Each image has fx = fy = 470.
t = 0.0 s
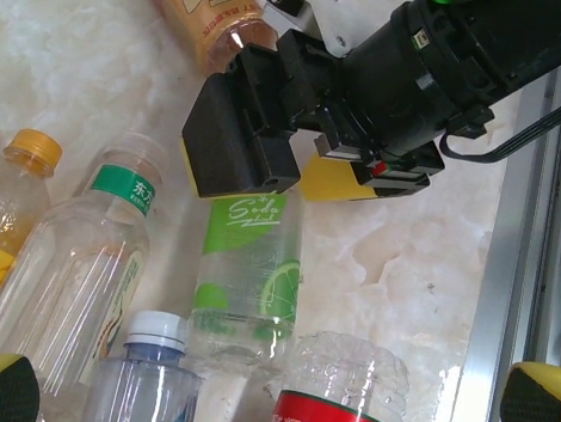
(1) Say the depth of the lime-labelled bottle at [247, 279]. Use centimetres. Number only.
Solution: 24.4
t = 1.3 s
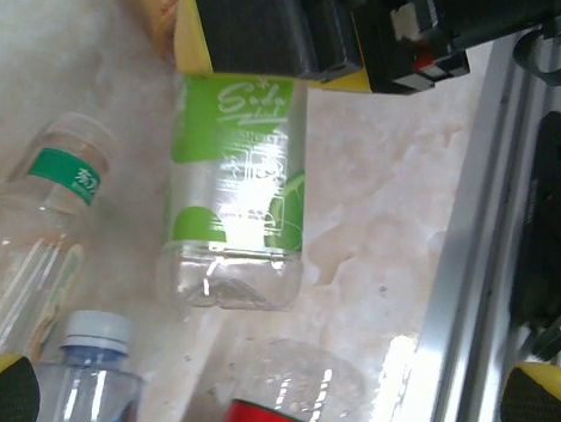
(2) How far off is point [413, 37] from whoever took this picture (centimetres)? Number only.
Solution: 14.4
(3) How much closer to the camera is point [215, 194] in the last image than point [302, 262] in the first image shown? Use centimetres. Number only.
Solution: 13.1
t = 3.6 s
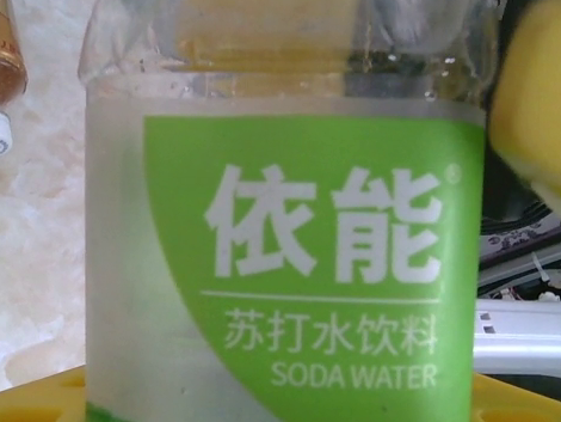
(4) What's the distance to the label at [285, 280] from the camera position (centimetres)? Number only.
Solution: 5.2
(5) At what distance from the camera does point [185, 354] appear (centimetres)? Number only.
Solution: 5.3
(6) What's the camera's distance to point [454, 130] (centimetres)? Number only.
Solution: 5.3
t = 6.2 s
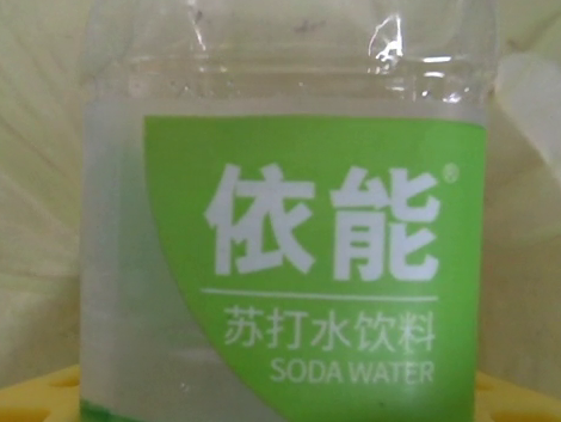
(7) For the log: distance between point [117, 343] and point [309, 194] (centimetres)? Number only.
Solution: 2.9
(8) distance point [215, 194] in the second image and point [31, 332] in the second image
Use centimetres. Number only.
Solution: 12.1
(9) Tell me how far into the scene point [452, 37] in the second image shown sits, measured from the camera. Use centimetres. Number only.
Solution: 16.0
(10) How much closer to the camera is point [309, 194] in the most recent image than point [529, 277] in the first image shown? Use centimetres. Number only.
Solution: 27.3
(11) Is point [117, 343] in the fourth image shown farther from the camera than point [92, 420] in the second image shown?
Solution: No.
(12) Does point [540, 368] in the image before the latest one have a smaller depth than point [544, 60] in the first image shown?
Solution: No.
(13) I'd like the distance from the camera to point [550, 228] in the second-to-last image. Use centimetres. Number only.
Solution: 61.6
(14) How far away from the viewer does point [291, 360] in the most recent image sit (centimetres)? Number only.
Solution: 5.2
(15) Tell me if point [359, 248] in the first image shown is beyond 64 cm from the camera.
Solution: No.
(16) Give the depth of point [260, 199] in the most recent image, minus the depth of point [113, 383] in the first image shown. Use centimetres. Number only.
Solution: -17.5
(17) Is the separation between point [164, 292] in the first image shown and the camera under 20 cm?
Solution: No.
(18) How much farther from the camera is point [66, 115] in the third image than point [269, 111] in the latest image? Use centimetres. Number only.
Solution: 32.2
